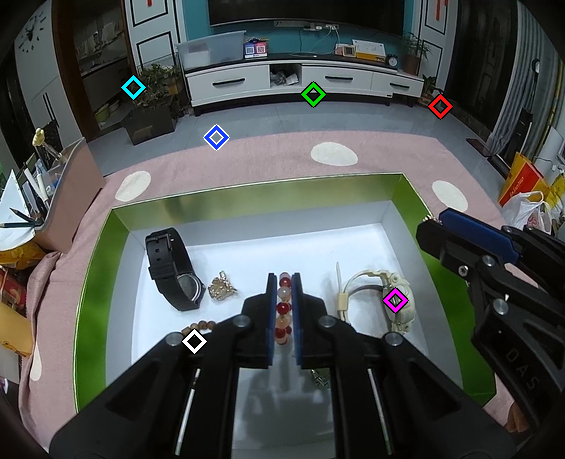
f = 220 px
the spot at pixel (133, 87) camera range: 1.1 m
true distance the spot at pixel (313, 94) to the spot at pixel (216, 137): 0.9 m
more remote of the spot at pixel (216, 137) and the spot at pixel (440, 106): The spot at pixel (440, 106)
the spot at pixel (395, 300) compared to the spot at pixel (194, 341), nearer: The spot at pixel (194, 341)
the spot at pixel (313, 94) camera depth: 1.5 m
